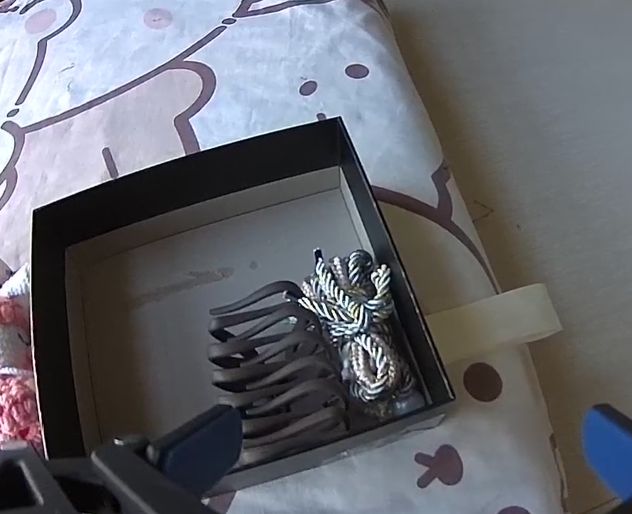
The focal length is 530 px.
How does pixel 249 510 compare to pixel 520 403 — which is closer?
pixel 249 510

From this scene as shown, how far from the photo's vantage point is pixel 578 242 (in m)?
0.527

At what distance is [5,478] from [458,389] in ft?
0.866

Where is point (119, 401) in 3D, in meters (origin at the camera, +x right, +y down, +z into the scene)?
(-0.122, 0.085, 0.300)

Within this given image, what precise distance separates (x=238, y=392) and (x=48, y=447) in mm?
103

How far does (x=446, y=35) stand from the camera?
2.352 feet

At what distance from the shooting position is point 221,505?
0.887 feet

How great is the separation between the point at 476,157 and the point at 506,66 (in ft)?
0.619

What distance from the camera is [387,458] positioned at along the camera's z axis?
278mm

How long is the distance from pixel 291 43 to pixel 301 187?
178 mm

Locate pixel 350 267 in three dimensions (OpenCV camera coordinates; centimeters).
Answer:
(1.9, 0.6, 29.5)

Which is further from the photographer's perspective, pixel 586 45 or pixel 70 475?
pixel 586 45

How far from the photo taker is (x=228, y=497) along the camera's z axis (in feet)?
0.894

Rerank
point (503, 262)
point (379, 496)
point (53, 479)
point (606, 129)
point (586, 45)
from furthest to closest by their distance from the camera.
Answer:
1. point (586, 45)
2. point (606, 129)
3. point (503, 262)
4. point (379, 496)
5. point (53, 479)

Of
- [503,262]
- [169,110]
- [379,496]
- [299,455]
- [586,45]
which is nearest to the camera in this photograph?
[299,455]

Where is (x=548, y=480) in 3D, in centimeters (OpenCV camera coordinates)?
(13.2, 13.2, 27.0)

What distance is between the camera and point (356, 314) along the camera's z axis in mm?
267

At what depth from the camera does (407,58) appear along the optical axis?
0.689 metres

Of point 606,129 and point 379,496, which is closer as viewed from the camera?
point 379,496

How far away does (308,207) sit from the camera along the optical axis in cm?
35.7

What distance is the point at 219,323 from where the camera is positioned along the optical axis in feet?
0.901

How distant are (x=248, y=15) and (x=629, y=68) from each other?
57.6 cm
